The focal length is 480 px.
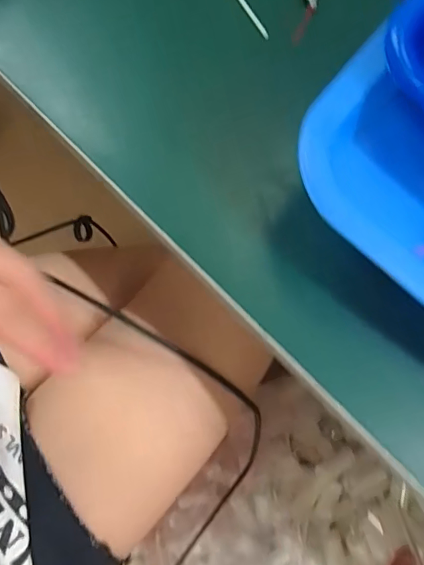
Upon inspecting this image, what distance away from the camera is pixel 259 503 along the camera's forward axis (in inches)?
22.39

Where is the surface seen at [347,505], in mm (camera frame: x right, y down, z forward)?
(153, 247, 581)

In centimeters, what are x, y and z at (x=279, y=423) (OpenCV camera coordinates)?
(8.1, 16.8, 62.0)

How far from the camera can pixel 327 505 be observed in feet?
1.779

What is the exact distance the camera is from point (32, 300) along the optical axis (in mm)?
196

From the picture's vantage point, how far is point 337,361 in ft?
0.837

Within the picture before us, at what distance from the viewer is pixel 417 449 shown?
25.9 centimetres

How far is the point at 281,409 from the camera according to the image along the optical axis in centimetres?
63.1

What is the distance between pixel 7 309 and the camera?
0.184 m

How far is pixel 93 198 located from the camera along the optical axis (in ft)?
2.514

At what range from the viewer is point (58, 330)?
0.206 m

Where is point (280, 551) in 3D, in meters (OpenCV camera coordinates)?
(0.072, 0.281, 0.549)
